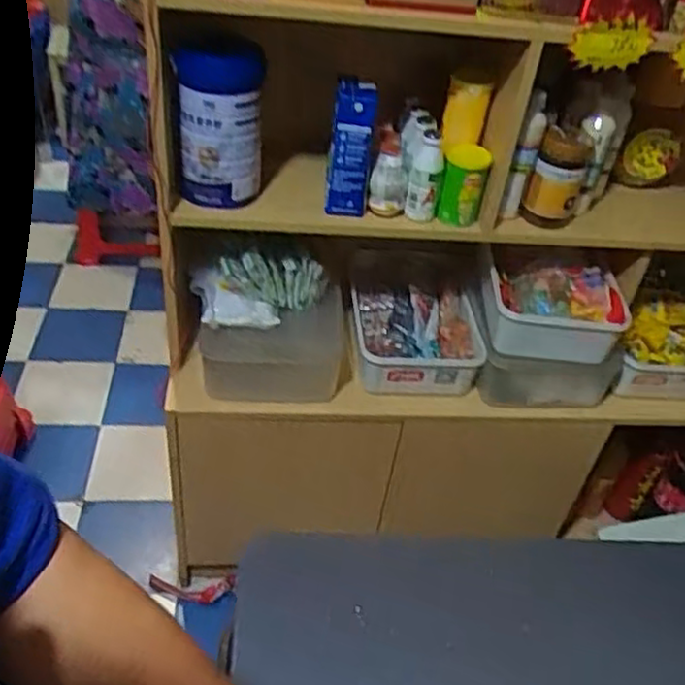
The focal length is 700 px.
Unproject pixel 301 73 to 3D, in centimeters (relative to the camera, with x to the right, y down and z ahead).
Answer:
(-6.8, -44.5, 116.1)

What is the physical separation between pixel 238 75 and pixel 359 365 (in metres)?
0.520

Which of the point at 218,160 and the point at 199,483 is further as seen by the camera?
the point at 199,483

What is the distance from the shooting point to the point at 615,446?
1576 mm

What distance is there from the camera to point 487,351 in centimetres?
120.8

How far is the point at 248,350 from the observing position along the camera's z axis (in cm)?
117.1

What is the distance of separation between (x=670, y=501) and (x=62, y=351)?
170.1 cm

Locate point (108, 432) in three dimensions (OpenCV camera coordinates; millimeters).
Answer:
(-628, 240, 1881)

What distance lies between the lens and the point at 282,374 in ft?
3.880

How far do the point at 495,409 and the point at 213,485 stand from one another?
1.720 feet

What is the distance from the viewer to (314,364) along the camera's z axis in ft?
3.909

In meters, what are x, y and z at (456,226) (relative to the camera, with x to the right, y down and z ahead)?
(0.182, -0.185, 1.122)

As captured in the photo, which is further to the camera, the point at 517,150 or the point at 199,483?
the point at 199,483

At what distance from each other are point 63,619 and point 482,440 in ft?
3.321

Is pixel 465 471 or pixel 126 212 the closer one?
pixel 465 471

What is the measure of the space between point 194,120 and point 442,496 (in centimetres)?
83.8

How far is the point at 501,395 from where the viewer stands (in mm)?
1252

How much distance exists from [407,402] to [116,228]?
1624 millimetres

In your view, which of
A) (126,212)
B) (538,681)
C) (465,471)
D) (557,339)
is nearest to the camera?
(538,681)

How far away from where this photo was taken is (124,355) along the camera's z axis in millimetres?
2129

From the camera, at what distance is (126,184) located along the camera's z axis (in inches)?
87.28

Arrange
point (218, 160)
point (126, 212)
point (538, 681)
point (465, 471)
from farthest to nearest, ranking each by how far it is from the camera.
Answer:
point (126, 212) → point (465, 471) → point (218, 160) → point (538, 681)

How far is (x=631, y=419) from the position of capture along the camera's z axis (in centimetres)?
134.2
